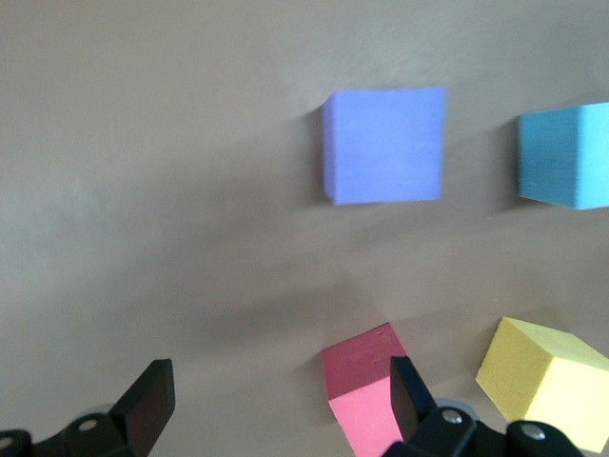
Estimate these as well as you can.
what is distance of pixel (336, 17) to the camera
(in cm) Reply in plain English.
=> Maybe 23.8 centimetres.
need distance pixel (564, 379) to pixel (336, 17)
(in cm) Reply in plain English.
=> Best guess: 27.8 centimetres.
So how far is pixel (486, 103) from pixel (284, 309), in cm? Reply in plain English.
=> About 20.7 centimetres apart.
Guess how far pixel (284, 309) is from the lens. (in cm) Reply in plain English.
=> Approximately 28.2 centimetres.
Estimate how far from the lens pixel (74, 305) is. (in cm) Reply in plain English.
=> Roughly 27.4 centimetres.
